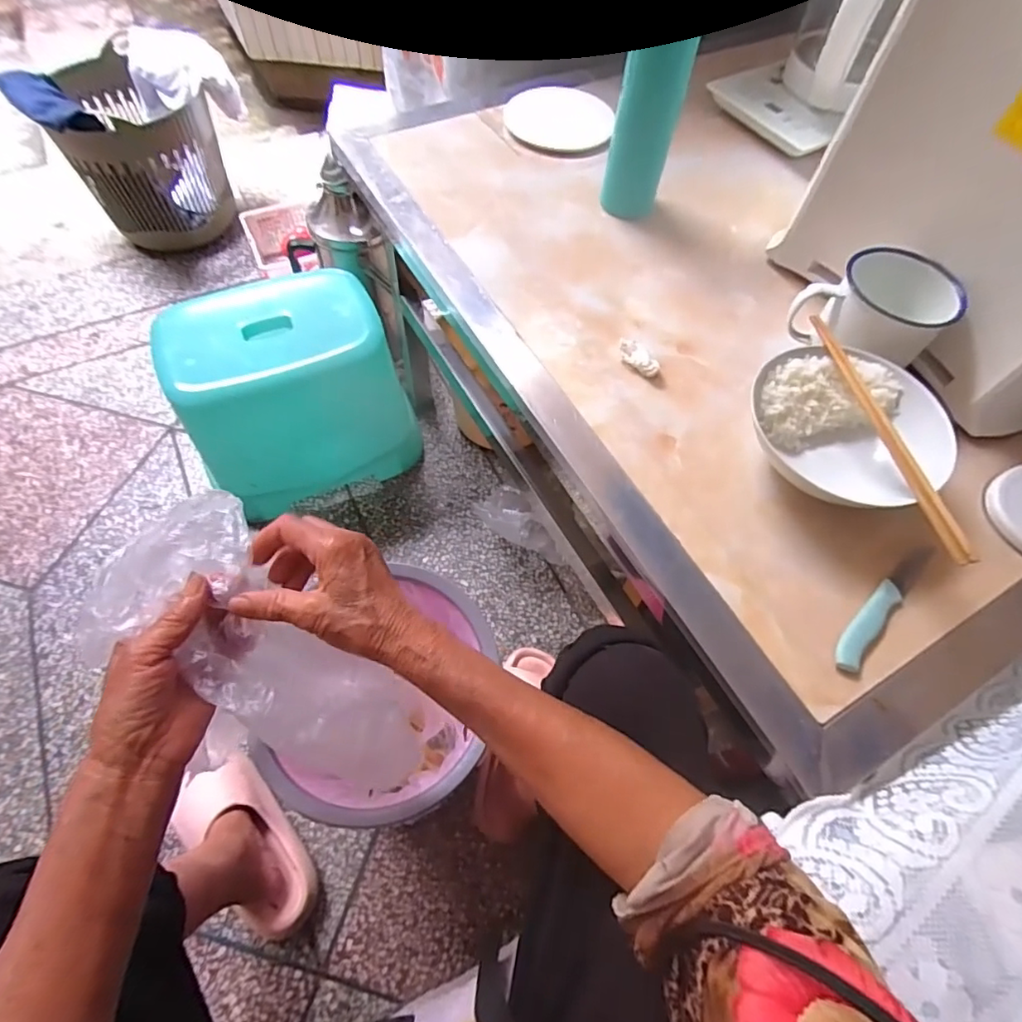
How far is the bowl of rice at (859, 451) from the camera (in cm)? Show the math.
Edges: (755, 431), (954, 431)
Actual size parallel to the image plane ≈ 16.7 cm
Apparent size = 954 − 755 = 199 px
Focal length ≈ 550 px
Distance from the camera = focal length × actual size ÷ apparent size = 550 × 16.7 ÷ 199 = 46.2 cm
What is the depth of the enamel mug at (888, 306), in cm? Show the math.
Edges: (809, 284), (959, 321)
Actual size parallel to the image plane ≈ 14.1 cm
Apparent size = √((959 − 809)² + (321 − 284)²) = 154 px
Distance from the camera = focal length × actual size ÷ apparent size = 550 × 14.1 ÷ 154 = 50.4 cm
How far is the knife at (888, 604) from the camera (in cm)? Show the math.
Edges: (918, 548), (841, 673)
Actual size parallel to the image plane ≈ 11.1 cm
Apparent size = √((918 − 841)² + (673 − 548)²) = 147 px
Distance from the camera = focal length × actual size ÷ apparent size = 550 × 11.1 ÷ 147 = 41.5 cm
